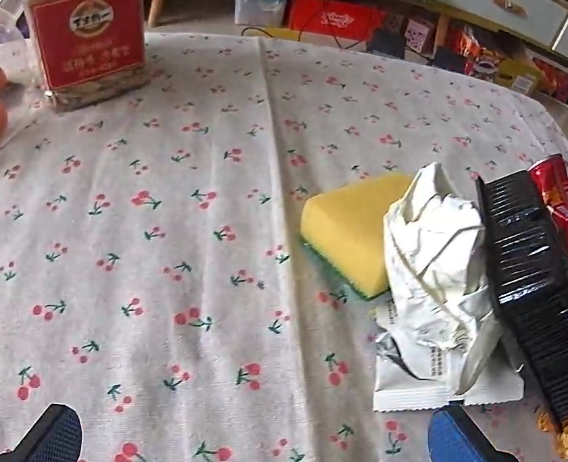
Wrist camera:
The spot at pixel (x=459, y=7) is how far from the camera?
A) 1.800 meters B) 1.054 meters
B) 1.054 meters
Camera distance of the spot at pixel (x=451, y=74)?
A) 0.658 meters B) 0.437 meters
B) 0.437 meters
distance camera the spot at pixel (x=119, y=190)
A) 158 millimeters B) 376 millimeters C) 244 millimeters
C) 244 millimeters
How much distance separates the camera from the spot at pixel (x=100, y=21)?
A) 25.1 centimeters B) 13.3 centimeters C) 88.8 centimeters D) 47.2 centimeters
A) 25.1 centimeters
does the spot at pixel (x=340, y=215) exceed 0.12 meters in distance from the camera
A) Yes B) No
A) Yes
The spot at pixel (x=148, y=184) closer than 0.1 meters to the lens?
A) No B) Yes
A) No
